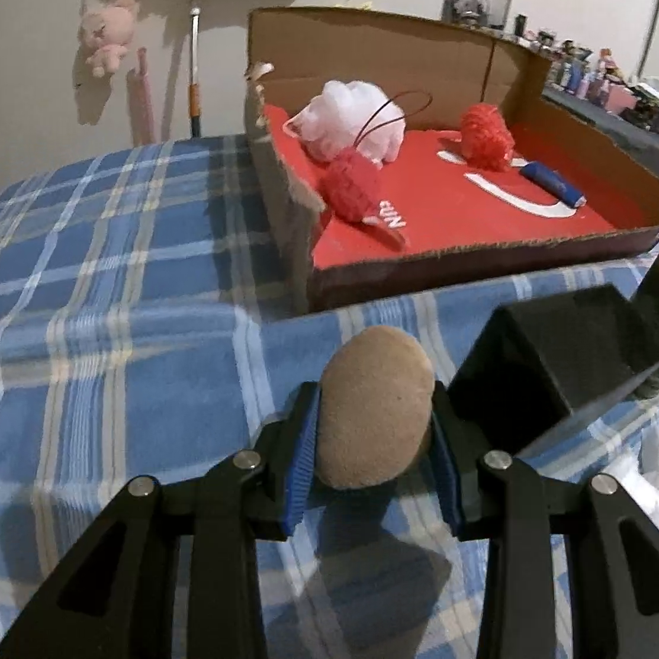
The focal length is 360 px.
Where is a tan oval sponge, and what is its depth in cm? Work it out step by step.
Pixel: (378, 382)
Endpoints: (320, 405), (431, 411)
Size in the image = √((431 − 320)² + (411 − 405)²) = 111 px
True size ≈ 3.4 cm
Distance from the camera = focal length × true size ÷ size in the image = 360 × 3.4 ÷ 111 = 11.0 cm
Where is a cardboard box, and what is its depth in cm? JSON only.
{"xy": [463, 235], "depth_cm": 24.5}
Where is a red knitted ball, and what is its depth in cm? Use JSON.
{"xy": [486, 139], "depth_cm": 32.7}
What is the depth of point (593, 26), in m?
1.088
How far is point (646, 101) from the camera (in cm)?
109.7
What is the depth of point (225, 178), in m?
0.266
